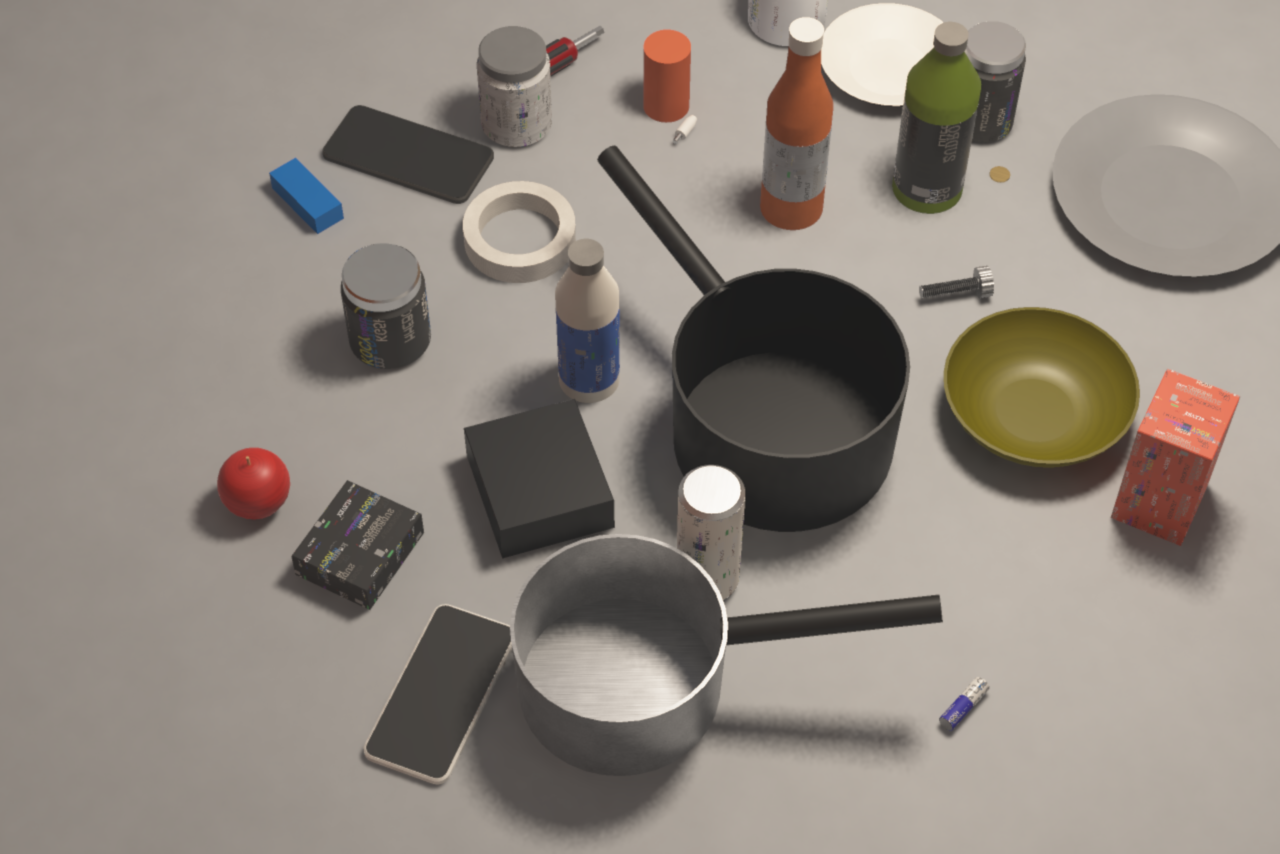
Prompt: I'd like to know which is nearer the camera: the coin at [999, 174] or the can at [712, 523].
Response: The can.

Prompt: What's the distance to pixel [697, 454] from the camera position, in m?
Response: 1.89 meters.

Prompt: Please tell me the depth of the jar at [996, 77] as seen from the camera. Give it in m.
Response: 2.10 meters.

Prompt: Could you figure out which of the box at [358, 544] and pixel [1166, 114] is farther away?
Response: Pixel [1166, 114].

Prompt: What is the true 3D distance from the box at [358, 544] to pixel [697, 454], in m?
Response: 0.29 meters.

